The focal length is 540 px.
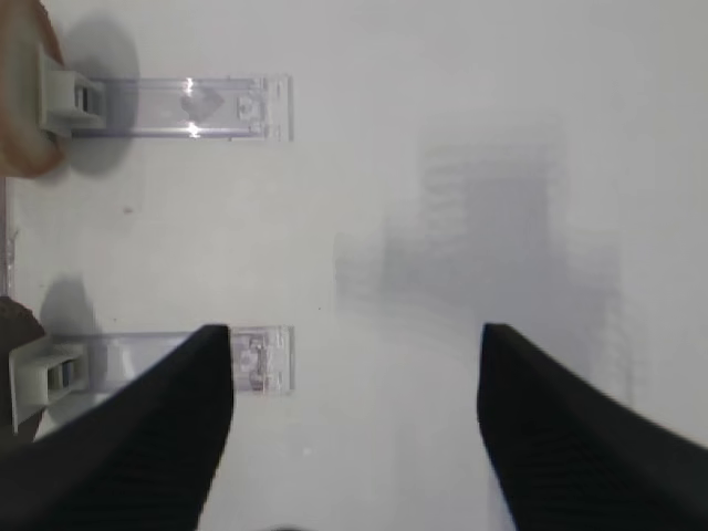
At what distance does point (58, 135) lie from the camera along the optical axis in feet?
0.970

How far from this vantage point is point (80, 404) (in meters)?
0.325

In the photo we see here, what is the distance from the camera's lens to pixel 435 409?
331 mm

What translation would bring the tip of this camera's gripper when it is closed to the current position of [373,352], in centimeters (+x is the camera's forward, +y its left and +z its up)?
(20.5, -1.0, -3.8)

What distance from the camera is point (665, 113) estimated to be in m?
0.324

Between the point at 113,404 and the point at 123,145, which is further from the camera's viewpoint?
the point at 123,145

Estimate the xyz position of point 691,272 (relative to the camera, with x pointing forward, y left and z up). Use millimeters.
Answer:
(329, -202, -15)

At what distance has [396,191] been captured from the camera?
32.3 centimetres

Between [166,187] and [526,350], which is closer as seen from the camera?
[526,350]

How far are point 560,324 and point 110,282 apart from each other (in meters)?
0.271

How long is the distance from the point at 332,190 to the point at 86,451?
260mm

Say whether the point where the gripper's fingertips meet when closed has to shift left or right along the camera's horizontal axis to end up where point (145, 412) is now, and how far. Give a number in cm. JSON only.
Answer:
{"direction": "left", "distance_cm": 3.1}

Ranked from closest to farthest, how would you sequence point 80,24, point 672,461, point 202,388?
point 672,461, point 202,388, point 80,24

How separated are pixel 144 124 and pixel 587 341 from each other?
0.966 ft

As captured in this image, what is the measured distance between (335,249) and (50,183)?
6.72 inches

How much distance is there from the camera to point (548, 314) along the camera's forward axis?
0.329 m

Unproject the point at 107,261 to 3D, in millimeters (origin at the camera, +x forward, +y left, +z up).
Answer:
(321, 147, -8)

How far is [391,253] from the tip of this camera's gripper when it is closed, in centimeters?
20.5

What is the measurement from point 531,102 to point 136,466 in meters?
0.305

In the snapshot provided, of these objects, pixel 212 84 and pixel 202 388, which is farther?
pixel 212 84

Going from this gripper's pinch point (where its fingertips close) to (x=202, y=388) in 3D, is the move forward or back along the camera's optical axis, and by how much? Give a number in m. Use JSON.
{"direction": "back", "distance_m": 0.022}

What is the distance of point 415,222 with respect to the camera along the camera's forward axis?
32.4 cm

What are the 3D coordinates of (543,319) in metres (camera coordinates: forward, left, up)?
(0.329, -0.113, -0.043)

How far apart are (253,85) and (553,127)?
0.587 ft

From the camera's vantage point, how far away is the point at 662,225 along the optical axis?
32.7 cm

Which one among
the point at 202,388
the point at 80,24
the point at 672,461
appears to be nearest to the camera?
the point at 672,461

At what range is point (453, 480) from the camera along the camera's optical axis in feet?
1.092
